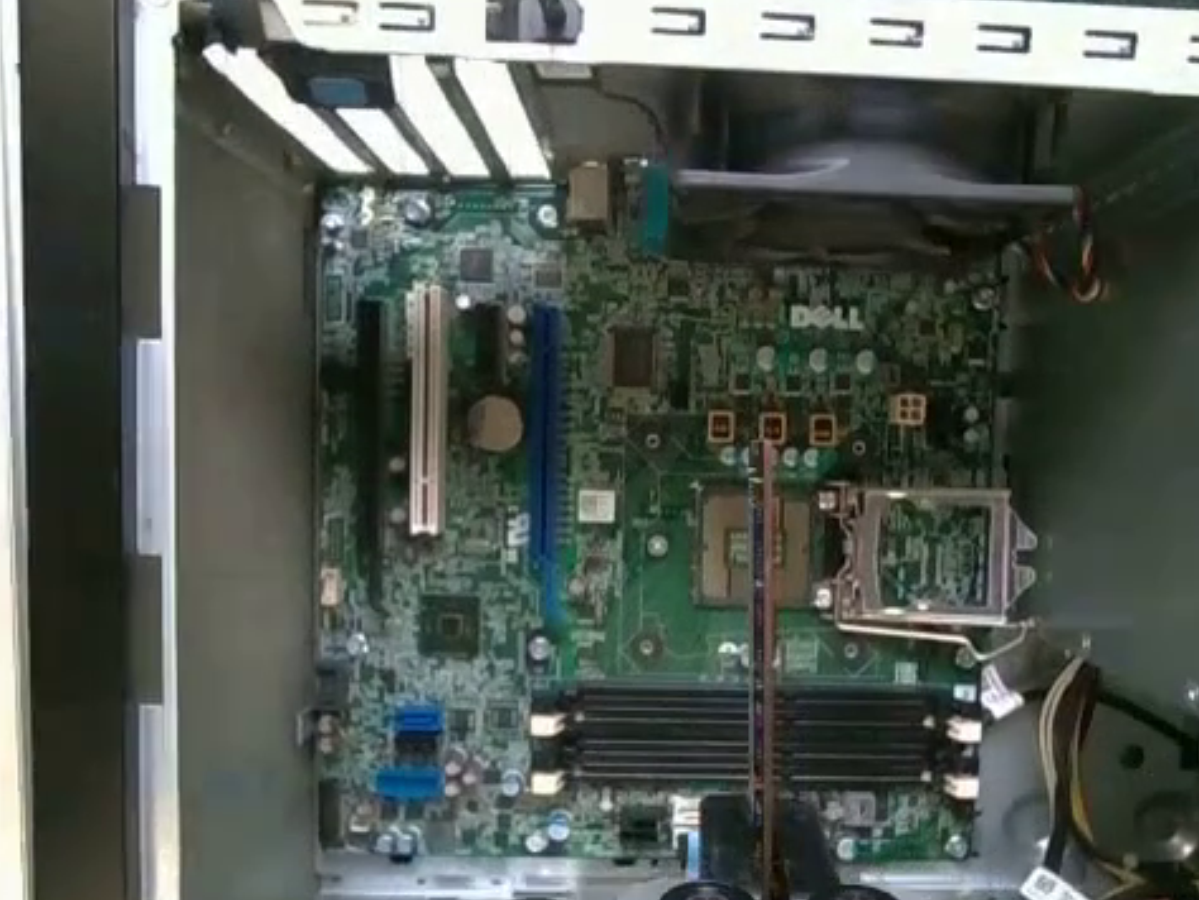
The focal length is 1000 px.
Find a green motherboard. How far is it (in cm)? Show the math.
Position in the image: (550, 395)
Endpoints: (652, 853), (659, 259)
Apparent size = sqrt((659 - 652)^2 + (853 - 259)^2) = 594 px
Actual size: about 21.8 cm
Distance = focal length * actual size / apparent size = 1000 * 21.8 / 594 = 36.7 cm
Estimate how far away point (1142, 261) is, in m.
0.273
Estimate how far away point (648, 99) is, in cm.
22.2
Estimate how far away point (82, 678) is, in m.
0.206
